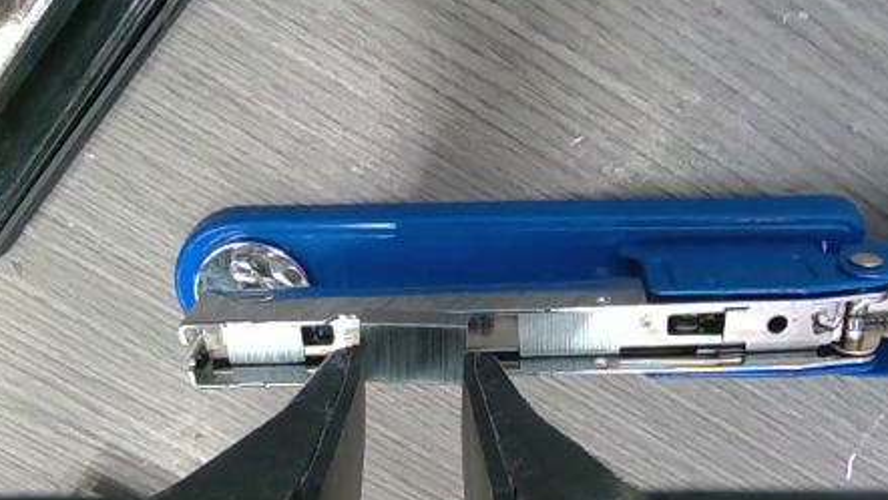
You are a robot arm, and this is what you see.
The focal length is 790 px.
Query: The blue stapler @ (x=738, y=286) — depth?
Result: approx. 15.3 cm
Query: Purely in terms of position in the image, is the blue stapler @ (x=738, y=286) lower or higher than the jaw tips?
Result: higher
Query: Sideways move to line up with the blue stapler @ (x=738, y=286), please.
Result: right: 6.3 cm
